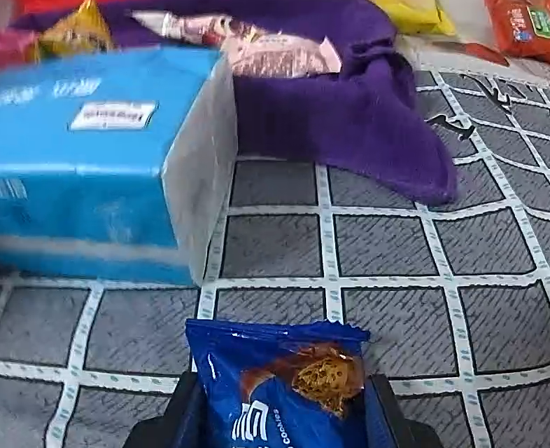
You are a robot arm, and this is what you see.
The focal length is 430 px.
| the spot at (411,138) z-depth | 18.2 cm |
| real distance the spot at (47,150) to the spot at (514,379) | 16.4 cm |
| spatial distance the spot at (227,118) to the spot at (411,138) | 8.0 cm |
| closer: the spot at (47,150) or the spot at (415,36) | the spot at (47,150) |
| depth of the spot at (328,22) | 31.4 cm |
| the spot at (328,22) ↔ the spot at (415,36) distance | 9.8 cm |
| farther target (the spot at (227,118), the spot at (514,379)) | the spot at (227,118) |
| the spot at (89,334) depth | 13.4 cm |
